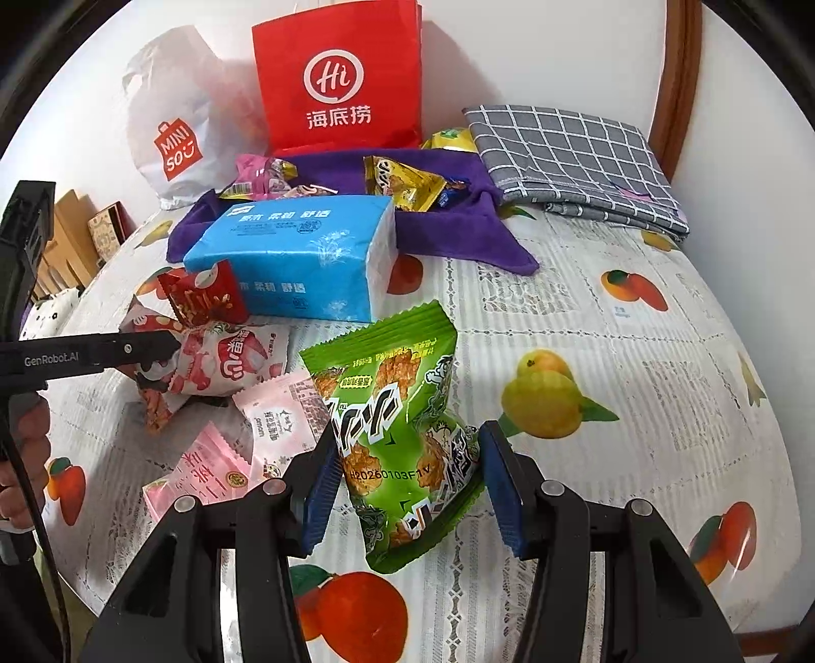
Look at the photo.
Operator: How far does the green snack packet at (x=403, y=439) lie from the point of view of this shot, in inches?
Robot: Approx. 3.2 in.
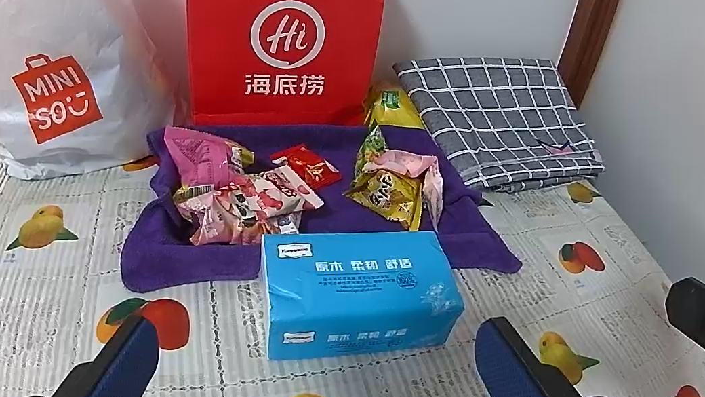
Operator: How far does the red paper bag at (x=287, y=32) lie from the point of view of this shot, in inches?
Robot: Approx. 17.4 in.
